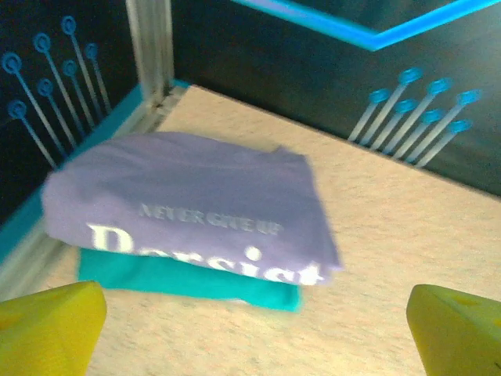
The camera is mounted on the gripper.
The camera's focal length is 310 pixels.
Q1. At what distance from the camera does the folded teal shirt appear in cm?
A1. 27.6 centimeters.

Q2. What does the purple t-shirt measure lengthwise in cm?
A2. 24.5 centimeters.

